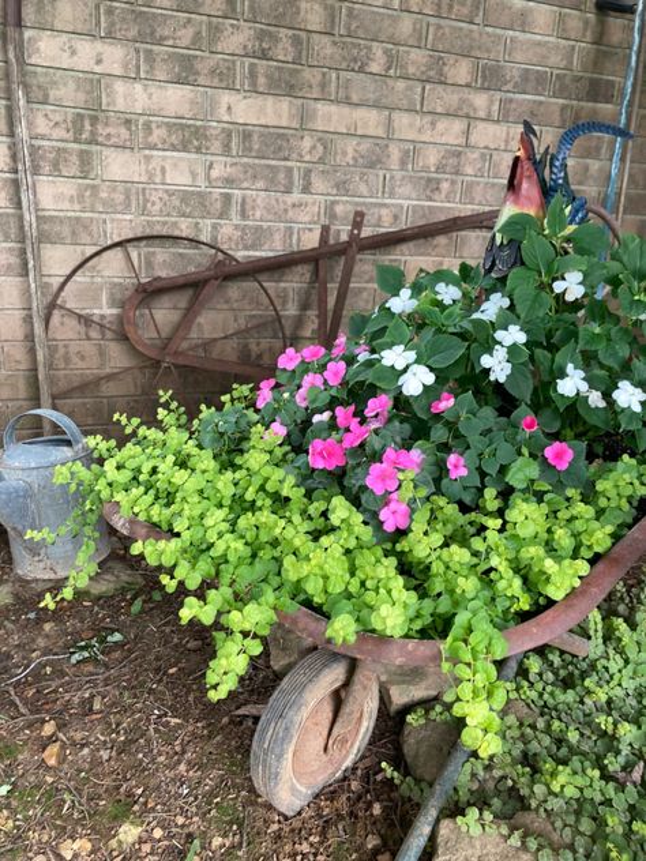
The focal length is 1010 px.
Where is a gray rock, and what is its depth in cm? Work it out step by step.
Pixel: (473, 846)
Opposite edges: (435, 839), (534, 857)
Apparent size = √((534 − 435)² + (857 − 839)²) = 101 px
Real size ≈ 13.7 cm
Distance = focal length × real size / apparent size = 1010 × 13.7 / 101 = 137.0 cm
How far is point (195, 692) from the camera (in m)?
1.752
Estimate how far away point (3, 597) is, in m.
2.023
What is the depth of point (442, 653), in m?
1.229
